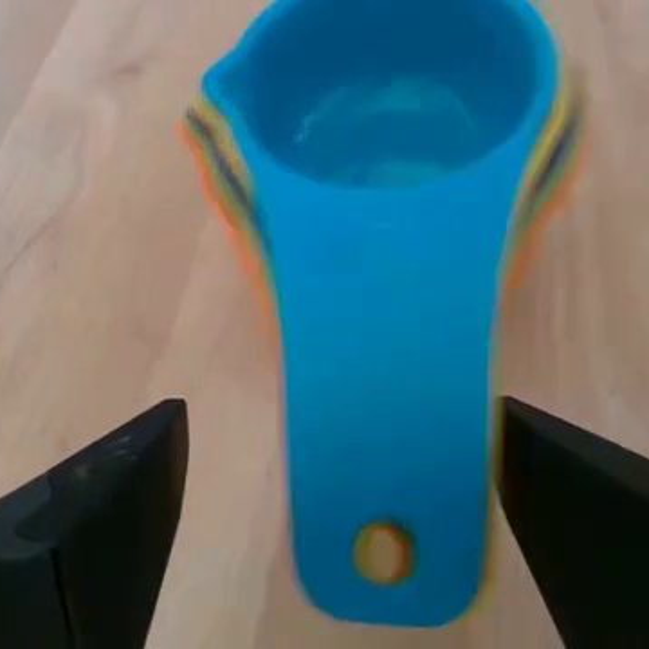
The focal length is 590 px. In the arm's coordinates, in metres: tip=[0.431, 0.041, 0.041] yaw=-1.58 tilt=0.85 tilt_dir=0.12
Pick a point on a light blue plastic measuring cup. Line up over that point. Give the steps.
Light blue plastic measuring cup: pixel (393, 215)
Spot straight below the gripper: (333, 432)
Offset right in the picture: about 0.013 m
Offset up in the picture: about 0.029 m
Picture right, in the arm's axes = (cos(yaw), sin(yaw)) = (cos(-1.58), sin(-1.58)) = (-0.009, -1.000)
Picture up, in the arm's axes = (-sin(yaw), cos(yaw)) = (1.000, -0.009)
Move = offset right * picture right + offset up * picture up = 0.013 * (-0.009, -1.000) + 0.029 * (1.000, -0.009) = (0.029, -0.013) m
Goal = tip + move = (0.431, 0.041) + (0.029, -0.013) = (0.460, 0.028) m
Length of the move = sqrt(0.029^2 + (-0.013)^2) = 0.032 m
Lined up before moving (within 0.02 m)? 0.032 >= 0.02, so no
